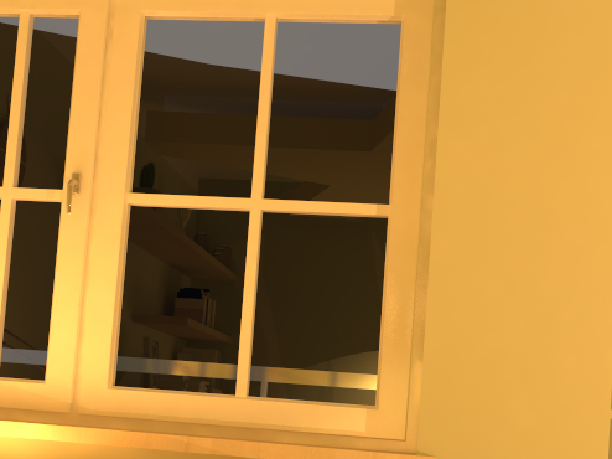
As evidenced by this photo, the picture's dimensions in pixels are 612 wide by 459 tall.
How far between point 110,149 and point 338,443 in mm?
1037

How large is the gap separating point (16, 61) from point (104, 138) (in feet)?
1.19

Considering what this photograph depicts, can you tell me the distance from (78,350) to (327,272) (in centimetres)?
73

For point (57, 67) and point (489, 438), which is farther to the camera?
point (57, 67)

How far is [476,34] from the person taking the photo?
291cm

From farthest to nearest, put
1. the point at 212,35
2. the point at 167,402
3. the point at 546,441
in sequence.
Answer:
the point at 212,35 > the point at 167,402 > the point at 546,441

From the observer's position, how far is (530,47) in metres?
2.89

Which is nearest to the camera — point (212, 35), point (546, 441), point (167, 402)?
point (546, 441)

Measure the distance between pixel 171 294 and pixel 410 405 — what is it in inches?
28.4

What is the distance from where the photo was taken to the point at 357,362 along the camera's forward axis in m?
2.95

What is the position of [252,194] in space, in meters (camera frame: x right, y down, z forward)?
(-0.15, -0.10, 3.04)

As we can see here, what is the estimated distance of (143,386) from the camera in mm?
2998

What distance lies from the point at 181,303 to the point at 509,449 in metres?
0.97

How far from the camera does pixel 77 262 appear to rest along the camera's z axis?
3.05 meters

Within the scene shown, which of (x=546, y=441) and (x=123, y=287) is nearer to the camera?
(x=546, y=441)

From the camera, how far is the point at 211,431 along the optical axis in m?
2.95

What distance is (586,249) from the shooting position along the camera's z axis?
9.14ft

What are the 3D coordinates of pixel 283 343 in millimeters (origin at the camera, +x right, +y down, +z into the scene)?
(-63, 309, 2979)

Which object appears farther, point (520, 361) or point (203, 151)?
point (203, 151)

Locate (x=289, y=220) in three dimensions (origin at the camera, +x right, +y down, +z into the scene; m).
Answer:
(-0.05, -0.02, 3.04)

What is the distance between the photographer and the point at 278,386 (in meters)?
2.96

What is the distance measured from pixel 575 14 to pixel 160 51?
113 centimetres

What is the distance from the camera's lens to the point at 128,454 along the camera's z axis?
2816 millimetres
